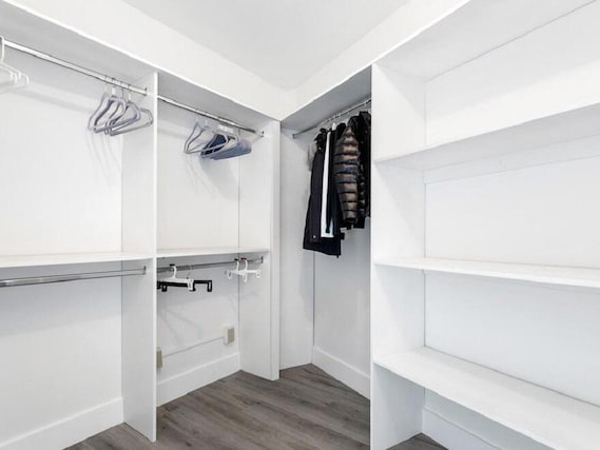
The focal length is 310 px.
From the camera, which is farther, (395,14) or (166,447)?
(395,14)

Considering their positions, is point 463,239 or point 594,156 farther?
point 463,239

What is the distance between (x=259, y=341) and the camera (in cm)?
243

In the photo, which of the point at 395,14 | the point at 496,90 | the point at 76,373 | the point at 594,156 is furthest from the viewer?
the point at 395,14

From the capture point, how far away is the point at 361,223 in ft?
5.96

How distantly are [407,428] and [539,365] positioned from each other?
0.76m

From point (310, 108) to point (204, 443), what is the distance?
2.10m

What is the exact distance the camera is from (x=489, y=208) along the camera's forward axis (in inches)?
57.2

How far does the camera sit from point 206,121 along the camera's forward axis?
85.4 inches

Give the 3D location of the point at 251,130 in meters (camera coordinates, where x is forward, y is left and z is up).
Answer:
(2.32, 0.36, 0.70)

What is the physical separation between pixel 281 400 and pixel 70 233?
1617mm

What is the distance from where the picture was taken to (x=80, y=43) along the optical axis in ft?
4.59

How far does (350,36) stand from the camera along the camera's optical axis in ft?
7.33

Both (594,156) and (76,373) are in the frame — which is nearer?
(594,156)

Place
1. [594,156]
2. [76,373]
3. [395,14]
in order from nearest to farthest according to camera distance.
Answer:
1. [594,156]
2. [76,373]
3. [395,14]

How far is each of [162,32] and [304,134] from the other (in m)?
1.23

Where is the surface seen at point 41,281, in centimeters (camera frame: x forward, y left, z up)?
(135, 110, -24)

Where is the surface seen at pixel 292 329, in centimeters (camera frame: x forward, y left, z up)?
(263, 6, -88)

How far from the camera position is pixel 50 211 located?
1598 millimetres

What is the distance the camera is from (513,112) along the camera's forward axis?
53.9 inches

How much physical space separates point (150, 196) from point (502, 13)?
1788 mm

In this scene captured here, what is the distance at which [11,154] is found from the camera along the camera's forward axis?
4.86ft

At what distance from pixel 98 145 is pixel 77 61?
1.39 feet
